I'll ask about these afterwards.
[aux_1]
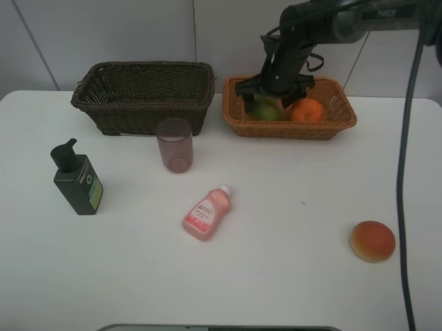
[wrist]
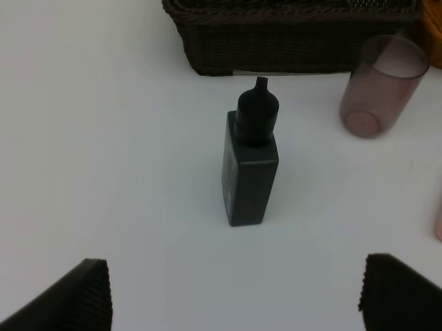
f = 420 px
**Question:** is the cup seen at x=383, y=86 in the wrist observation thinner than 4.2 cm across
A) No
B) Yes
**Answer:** A

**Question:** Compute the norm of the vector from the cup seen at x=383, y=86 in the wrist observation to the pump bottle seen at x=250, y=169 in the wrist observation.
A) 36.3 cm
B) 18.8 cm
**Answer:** B

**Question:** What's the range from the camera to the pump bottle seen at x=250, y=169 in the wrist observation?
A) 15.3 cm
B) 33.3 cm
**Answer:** B

